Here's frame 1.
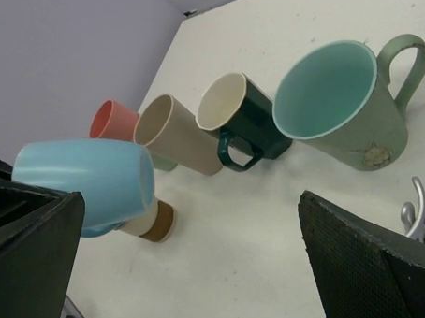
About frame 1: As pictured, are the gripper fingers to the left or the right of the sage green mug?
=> left
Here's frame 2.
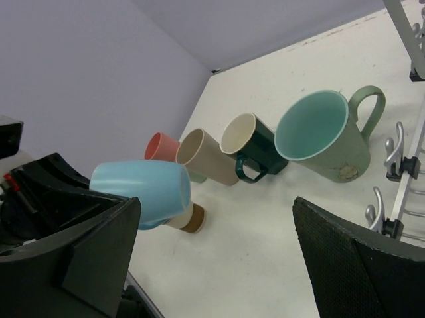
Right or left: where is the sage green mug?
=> right
